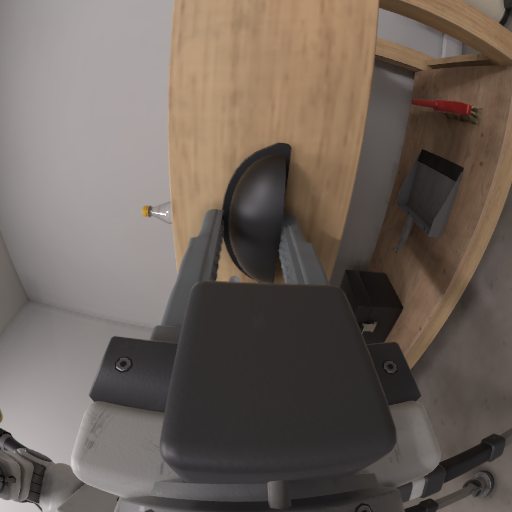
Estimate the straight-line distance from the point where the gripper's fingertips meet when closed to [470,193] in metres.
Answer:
0.650

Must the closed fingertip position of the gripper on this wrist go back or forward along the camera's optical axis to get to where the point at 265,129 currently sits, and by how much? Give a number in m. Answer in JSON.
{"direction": "back", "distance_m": 0.027}

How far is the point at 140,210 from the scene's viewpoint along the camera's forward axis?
1134mm

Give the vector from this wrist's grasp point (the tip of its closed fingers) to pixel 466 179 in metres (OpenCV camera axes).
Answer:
(0.547, -0.176, 0.342)

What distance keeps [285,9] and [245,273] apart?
17.7 cm

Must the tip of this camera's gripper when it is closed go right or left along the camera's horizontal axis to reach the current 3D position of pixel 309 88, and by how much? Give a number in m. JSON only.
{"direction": "right", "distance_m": 0.033}

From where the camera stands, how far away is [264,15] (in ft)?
0.336

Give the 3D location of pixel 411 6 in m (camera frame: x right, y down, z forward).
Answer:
(0.272, -0.437, 0.253)

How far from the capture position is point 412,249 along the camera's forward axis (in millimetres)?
786

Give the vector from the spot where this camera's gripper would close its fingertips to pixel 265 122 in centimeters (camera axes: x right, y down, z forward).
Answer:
(0.9, -5.5, -2.9)

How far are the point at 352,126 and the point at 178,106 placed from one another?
4.06 inches

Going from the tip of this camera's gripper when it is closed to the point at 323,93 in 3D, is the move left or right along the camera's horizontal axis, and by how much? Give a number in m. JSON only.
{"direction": "right", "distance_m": 0.042}

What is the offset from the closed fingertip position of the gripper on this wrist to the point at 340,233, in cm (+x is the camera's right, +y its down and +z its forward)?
(6.1, 0.6, 0.6)

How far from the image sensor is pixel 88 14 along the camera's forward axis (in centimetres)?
61.9

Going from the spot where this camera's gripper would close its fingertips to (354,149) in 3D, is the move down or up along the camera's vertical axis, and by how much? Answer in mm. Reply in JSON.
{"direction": "up", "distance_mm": 43}

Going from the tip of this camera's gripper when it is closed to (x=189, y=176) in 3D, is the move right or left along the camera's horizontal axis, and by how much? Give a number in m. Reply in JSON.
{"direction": "left", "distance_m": 0.038}

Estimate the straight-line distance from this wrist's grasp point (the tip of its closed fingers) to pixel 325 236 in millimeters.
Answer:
52

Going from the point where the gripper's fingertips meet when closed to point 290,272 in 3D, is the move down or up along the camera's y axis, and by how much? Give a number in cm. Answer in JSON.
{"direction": "down", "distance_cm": 2.8}

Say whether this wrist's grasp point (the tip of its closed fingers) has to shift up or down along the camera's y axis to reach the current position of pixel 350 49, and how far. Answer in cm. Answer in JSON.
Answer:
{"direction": "up", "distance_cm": 9.5}

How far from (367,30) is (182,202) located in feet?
0.524
